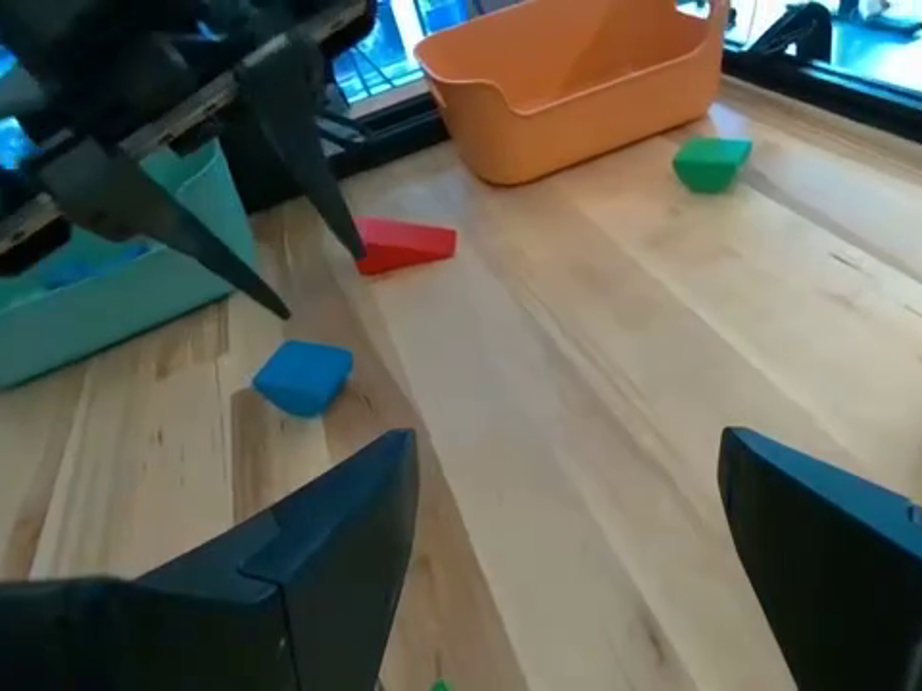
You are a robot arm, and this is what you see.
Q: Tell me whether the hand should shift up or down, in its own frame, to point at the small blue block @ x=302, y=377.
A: Down.
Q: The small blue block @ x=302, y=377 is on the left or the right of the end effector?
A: Left.
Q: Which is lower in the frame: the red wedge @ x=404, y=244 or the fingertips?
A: The fingertips.
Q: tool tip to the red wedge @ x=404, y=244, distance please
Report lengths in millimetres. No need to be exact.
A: 284 mm.
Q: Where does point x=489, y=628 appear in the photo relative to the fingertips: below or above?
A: Below.
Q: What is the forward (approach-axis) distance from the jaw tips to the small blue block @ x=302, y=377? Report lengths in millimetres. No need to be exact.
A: 167 mm.
